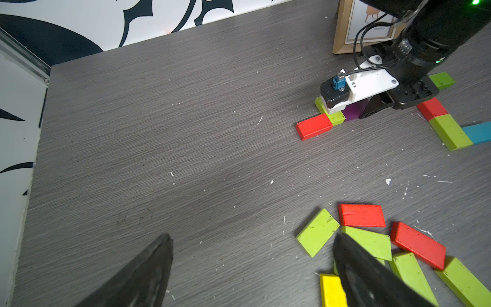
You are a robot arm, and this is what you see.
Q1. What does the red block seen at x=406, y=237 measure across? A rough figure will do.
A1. 1 inch

